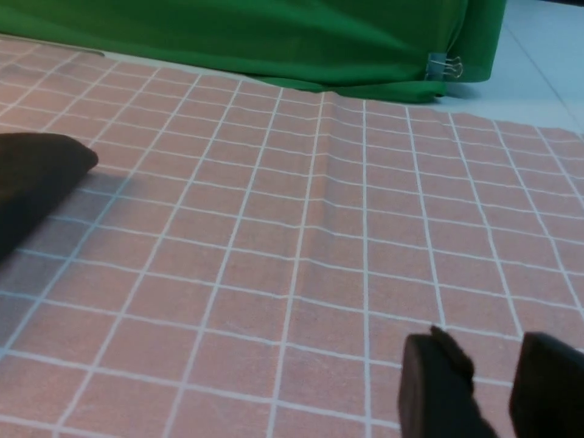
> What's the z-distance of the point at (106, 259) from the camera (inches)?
About 13.9in
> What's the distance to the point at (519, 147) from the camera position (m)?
About 0.575m
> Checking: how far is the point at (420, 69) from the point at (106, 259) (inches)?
About 18.8in
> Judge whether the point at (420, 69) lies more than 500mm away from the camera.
Yes
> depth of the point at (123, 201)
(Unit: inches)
About 16.1in
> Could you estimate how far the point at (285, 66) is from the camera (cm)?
About 68.5cm
